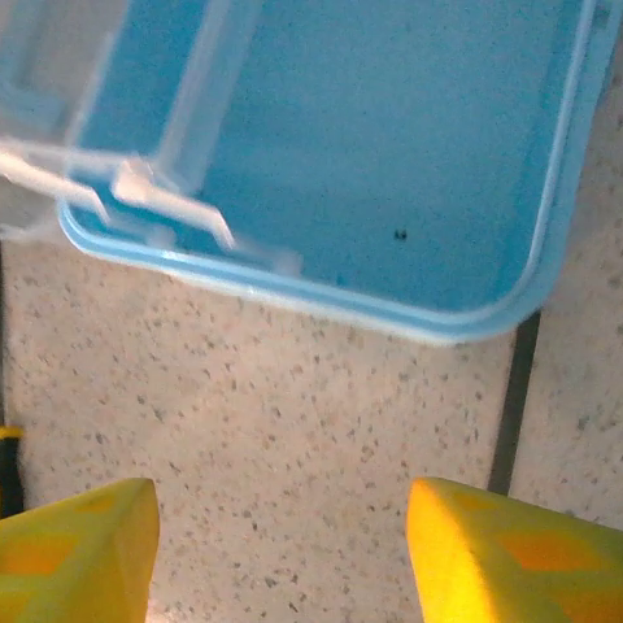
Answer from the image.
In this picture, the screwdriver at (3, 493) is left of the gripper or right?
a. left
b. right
a
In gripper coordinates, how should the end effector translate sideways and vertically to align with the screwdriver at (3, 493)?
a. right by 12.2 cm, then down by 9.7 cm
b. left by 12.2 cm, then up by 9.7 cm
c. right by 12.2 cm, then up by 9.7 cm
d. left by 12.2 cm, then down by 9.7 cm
d
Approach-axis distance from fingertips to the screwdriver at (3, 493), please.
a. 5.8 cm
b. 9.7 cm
b
